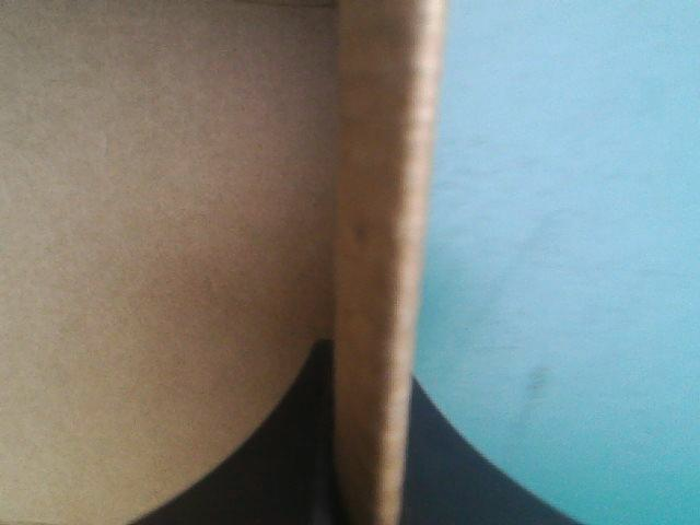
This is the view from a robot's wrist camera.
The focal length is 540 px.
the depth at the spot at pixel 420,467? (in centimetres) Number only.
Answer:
7.2
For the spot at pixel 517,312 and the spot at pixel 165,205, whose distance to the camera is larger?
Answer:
spot at pixel 517,312
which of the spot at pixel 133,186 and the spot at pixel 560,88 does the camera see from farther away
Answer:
spot at pixel 560,88
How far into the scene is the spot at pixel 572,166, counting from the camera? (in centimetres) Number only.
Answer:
18.1
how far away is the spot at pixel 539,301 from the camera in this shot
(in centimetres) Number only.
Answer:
18.7
